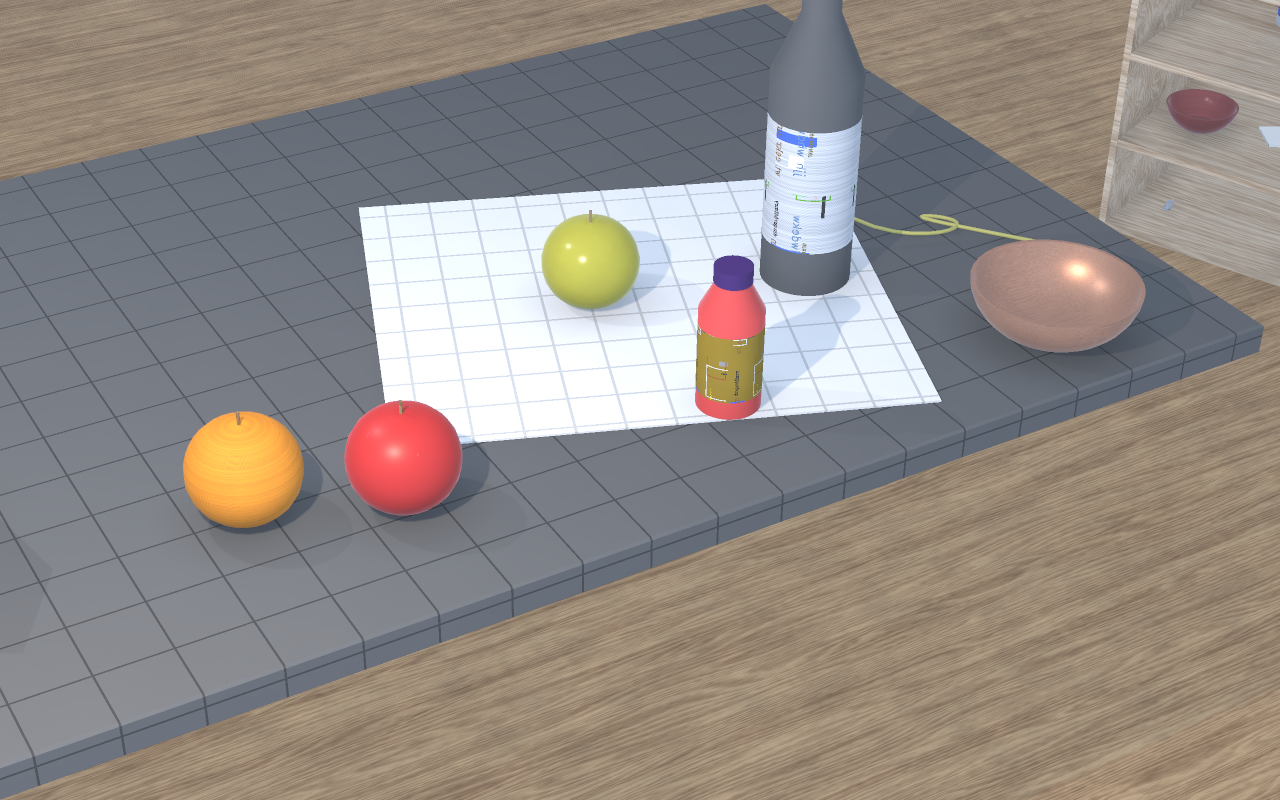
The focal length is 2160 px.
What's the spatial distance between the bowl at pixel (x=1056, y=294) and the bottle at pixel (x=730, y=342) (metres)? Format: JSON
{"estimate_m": 0.34}
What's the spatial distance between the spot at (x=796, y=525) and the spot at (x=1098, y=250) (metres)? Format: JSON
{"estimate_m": 1.00}
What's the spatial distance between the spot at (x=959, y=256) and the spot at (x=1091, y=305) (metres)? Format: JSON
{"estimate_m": 0.13}
